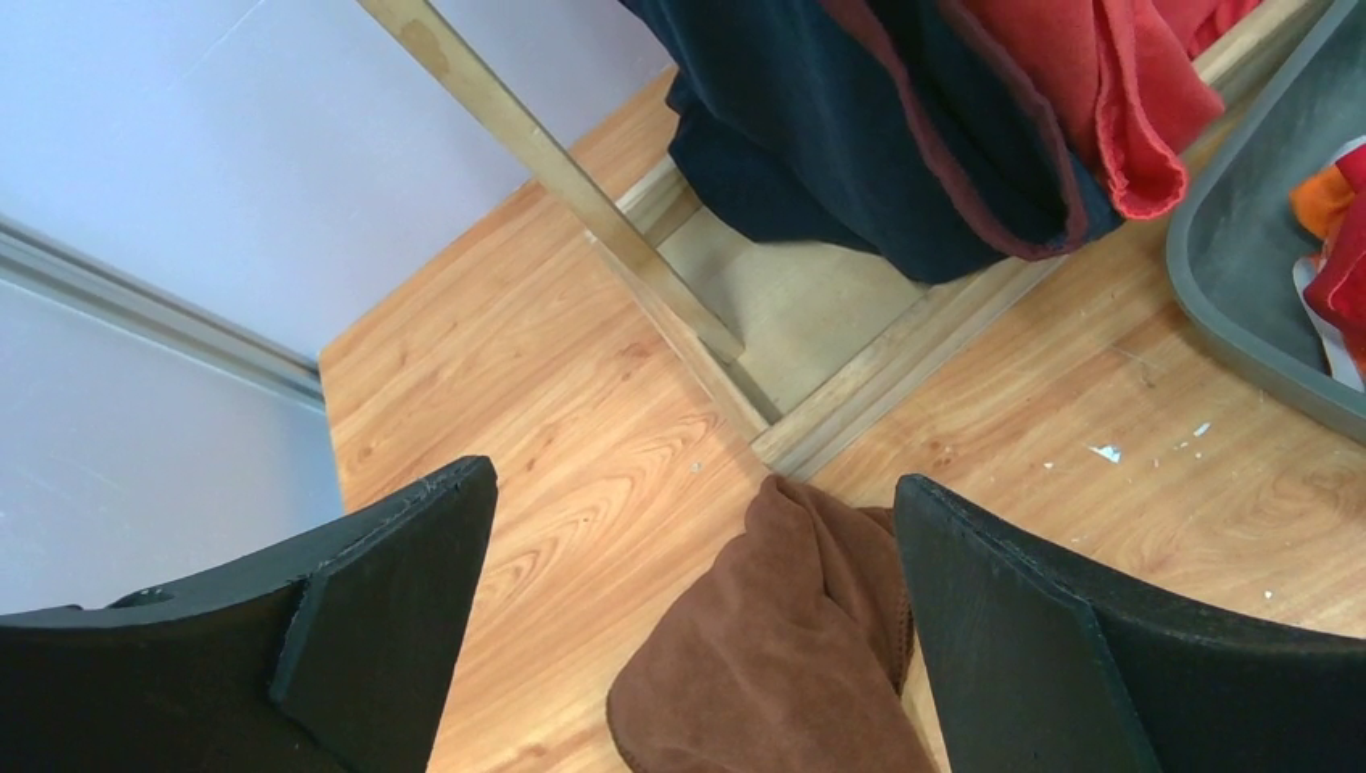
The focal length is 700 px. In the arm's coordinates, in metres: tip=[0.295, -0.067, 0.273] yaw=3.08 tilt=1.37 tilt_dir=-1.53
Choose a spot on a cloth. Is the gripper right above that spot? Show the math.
Cloth: at (756, 688)
Going straight down, the gripper lands at: (925, 637)
Error right in the image ≈ -0.071 m
Error up in the image ≈ -0.026 m
Image right, in the arm's axes = (cos(yaw), sin(yaw)) = (cos(3.08), sin(3.08)) = (-0.998, 0.062)
Image up, in the arm's axes = (-sin(yaw), cos(yaw)) = (-0.062, -0.998)
Move = error right × image right + error up × image up = -0.071 × (-0.998, 0.062) + (-0.026) × (-0.062, -0.998) = (0.072, 0.022) m
Target = tip + move = (0.295, -0.067) + (0.072, 0.022) = (0.367, -0.045) m
Length of the move = √(0.072² + 0.022²) = 0.075 m
Lined up (within 0.02 m)? 0.075 ≥ 0.02, so no
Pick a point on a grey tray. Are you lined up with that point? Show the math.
Grey tray: at (1236, 240)
Going straight down, the gripper lands at: (925, 637)
Error right in the image ≈ 0.182 m
Error up in the image ≈ 0.183 m
Image right, in the arm's axes = (cos(yaw), sin(yaw)) = (cos(3.08), sin(3.08)) = (-0.998, 0.062)
Image up, in the arm's axes = (-sin(yaw), cos(yaw)) = (-0.062, -0.998)
Move = error right × image right + error up × image up = 0.182 × (-0.998, 0.062) + 0.183 × (-0.062, -0.998) = (-0.193, -0.171) m
Target = tip + move = (0.295, -0.067) + (-0.193, -0.171) = (0.102, -0.238) m
Length of the move = √((-0.193)² + (-0.171)²) = 0.258 m
Lined up (within 0.02 m)? 0.258 ≥ 0.02, so no
